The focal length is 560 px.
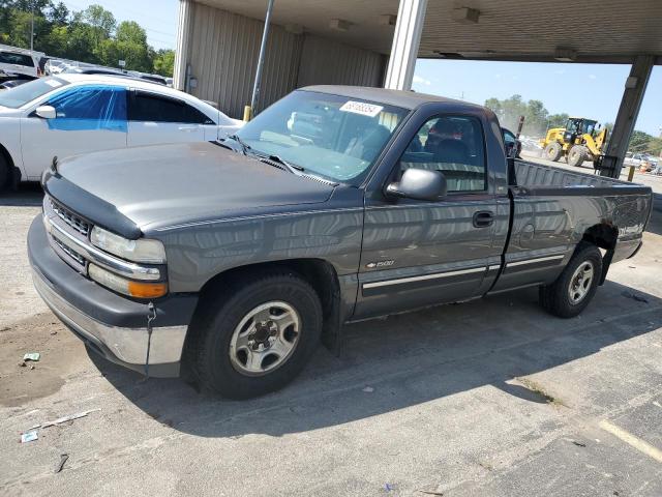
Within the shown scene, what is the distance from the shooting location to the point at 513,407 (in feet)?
12.6

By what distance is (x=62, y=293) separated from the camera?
2.96 metres

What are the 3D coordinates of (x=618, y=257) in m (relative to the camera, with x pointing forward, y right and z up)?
(6.00, 3.06, -0.09)

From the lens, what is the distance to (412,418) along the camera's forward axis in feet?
11.4

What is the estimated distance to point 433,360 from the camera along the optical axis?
432 cm

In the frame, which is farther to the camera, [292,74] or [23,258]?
[292,74]

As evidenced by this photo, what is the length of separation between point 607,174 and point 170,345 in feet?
61.6

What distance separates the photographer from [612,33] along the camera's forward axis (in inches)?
602

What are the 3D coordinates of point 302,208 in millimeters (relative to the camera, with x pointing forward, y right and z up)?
(3186, -161, 225)

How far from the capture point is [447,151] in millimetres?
4066

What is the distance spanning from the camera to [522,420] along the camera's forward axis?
3674 millimetres

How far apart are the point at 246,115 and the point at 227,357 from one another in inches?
474

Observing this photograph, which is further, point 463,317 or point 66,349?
point 463,317

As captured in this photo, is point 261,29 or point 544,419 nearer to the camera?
point 544,419

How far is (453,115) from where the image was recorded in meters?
4.07

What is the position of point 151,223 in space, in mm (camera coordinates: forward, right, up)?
(2734, -871, 123)

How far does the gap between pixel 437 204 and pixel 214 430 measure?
2.04 m

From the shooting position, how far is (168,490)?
8.50 ft

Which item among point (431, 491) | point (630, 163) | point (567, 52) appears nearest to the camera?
point (431, 491)

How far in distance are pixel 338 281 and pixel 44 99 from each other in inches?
218

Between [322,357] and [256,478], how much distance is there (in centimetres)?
141

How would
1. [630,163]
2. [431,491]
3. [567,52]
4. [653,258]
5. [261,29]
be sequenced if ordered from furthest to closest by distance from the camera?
[630,163] > [261,29] > [567,52] > [653,258] > [431,491]

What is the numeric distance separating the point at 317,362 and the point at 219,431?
1070mm
